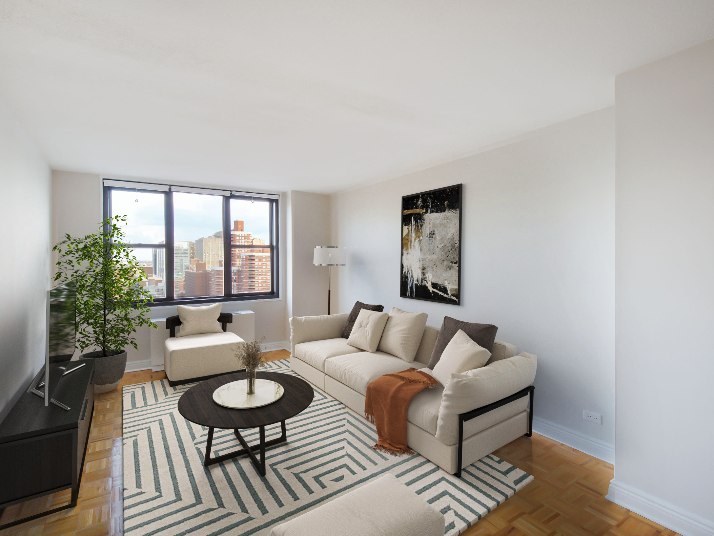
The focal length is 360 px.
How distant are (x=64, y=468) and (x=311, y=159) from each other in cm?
330

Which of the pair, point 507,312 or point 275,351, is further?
point 275,351

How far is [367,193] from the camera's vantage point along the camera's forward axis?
5.23 meters

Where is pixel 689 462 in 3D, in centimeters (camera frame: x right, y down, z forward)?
(179, 105, 204)

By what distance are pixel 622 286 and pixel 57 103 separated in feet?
13.0

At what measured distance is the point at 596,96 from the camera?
8.41 ft

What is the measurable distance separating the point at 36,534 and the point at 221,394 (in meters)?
1.19

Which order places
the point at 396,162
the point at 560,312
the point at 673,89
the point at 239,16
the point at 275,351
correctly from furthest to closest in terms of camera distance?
1. the point at 275,351
2. the point at 396,162
3. the point at 560,312
4. the point at 673,89
5. the point at 239,16

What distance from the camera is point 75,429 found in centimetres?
206

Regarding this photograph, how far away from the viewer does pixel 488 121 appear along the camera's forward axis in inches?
117

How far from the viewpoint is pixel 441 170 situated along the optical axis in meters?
4.08

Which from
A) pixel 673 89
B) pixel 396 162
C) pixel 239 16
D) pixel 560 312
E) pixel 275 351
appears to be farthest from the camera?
pixel 275 351

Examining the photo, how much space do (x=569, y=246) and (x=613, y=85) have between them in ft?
3.80

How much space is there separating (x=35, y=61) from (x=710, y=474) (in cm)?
427

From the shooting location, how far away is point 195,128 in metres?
3.02

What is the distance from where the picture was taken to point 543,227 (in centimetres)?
316

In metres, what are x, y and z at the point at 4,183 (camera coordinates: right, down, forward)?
(-2.47, -0.59, 2.43)

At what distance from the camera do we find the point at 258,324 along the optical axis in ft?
18.7

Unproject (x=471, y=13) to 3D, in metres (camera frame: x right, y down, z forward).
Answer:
(0.51, -1.15, 1.66)

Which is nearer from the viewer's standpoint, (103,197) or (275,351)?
(103,197)

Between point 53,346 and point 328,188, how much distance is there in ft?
13.1

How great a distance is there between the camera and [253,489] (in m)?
2.30

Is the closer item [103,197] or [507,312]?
[507,312]
